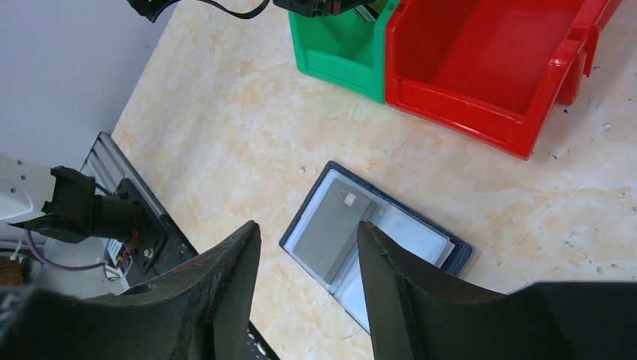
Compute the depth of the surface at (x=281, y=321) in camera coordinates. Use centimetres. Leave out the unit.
32.1
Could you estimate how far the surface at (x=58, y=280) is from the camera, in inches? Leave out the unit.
24.5
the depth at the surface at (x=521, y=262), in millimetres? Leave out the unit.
221
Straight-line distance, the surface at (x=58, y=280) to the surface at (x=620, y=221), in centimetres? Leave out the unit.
82.8
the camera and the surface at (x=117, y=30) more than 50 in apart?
no
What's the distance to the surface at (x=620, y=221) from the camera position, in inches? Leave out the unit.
7.8
